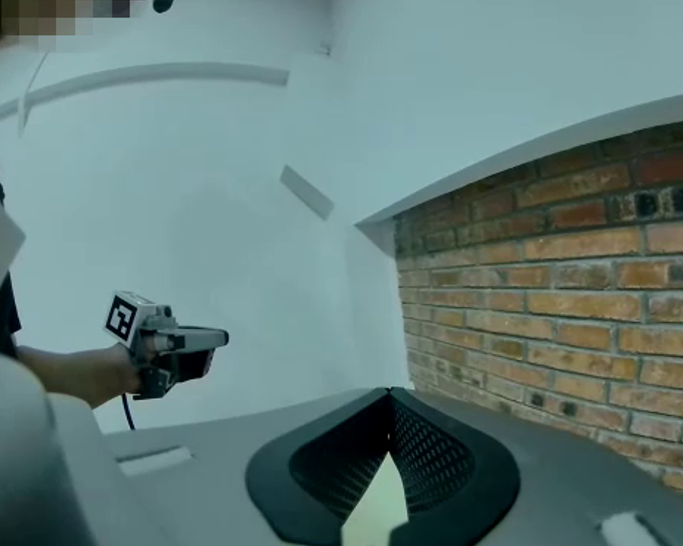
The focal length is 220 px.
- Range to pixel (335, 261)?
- 82.4 centimetres.
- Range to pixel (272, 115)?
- 83.0 centimetres.
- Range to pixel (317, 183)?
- 75.6 centimetres.
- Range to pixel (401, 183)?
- 50.9 centimetres.
